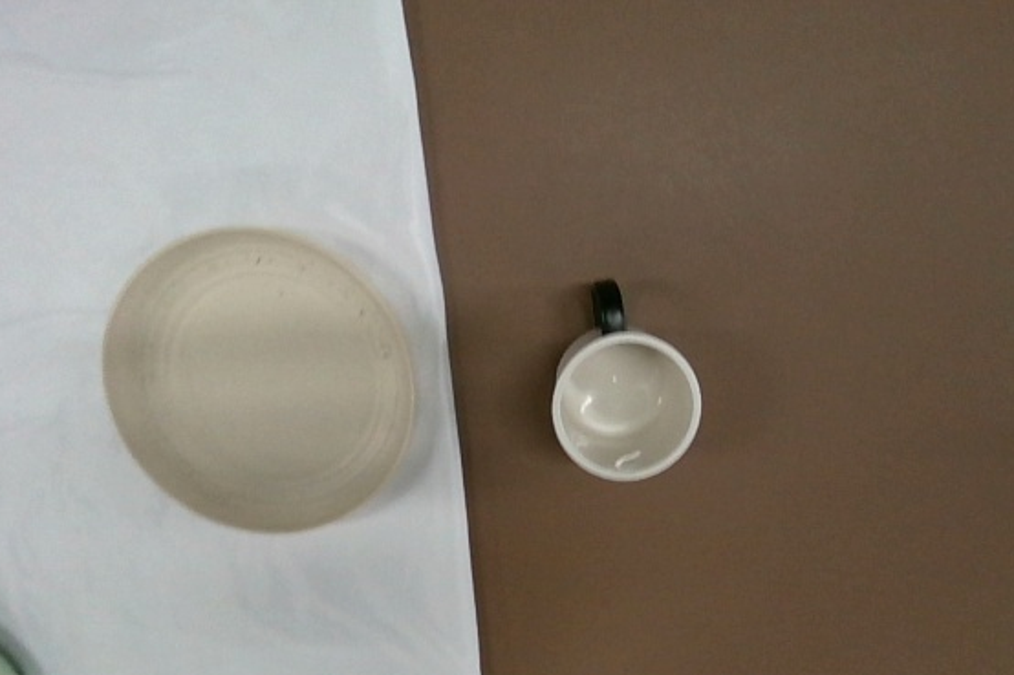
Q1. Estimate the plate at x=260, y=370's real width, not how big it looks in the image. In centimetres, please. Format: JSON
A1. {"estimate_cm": 23.1}

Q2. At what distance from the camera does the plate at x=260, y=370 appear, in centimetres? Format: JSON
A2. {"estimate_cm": 53.8}

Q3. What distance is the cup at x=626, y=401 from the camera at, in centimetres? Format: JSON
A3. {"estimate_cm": 54.5}

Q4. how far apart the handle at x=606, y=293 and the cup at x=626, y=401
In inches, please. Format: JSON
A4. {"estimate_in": 3.8}

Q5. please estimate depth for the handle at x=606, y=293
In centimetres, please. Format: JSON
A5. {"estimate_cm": 48.1}

